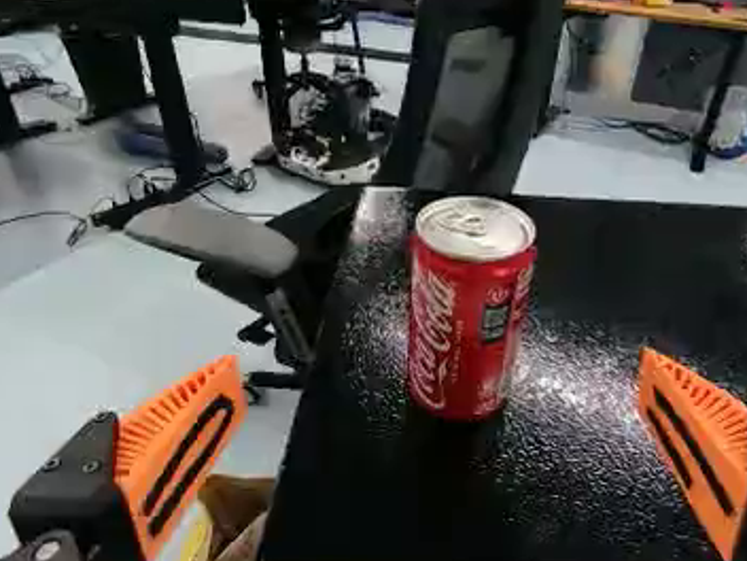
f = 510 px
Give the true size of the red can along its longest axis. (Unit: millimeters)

Best guess, 116 millimeters.

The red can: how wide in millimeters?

About 53 millimeters.

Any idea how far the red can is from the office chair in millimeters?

460 millimeters or so.

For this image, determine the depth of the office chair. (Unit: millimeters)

Roughly 622 millimeters.

